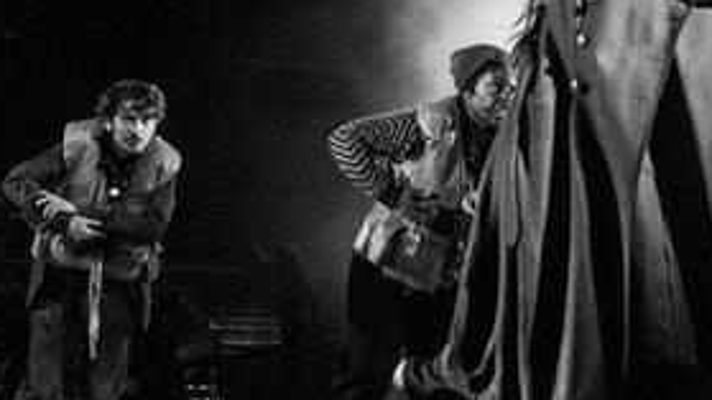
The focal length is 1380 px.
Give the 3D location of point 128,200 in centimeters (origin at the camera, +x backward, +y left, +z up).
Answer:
(-516, 86, 0)

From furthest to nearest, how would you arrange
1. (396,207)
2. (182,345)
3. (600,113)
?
(182,345), (396,207), (600,113)

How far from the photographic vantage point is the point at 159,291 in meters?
8.89

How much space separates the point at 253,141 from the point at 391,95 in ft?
6.68

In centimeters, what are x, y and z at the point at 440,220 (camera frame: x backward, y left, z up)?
(-524, -31, -8)

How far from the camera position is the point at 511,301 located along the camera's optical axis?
3.42 metres

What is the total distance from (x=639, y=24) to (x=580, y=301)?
26.0 inches

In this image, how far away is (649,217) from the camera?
3.29 metres

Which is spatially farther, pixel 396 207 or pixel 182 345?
pixel 182 345

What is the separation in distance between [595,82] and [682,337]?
612 millimetres

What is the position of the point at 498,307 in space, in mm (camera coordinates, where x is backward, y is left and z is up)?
(-3436, -346, -262)

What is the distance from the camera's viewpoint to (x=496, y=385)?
11.2ft

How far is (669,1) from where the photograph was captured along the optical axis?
3325 millimetres

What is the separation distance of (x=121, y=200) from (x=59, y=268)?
0.35 metres

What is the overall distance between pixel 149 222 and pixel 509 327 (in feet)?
6.79

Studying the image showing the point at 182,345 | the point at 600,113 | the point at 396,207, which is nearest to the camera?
the point at 600,113

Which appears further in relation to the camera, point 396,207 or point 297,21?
point 297,21

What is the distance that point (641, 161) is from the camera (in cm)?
325

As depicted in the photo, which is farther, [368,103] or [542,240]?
[368,103]

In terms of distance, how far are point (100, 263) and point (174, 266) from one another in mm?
5480

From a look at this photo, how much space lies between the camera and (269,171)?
11278 millimetres

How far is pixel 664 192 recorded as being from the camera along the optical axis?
132 inches

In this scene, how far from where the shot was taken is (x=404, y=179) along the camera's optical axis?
5473 mm
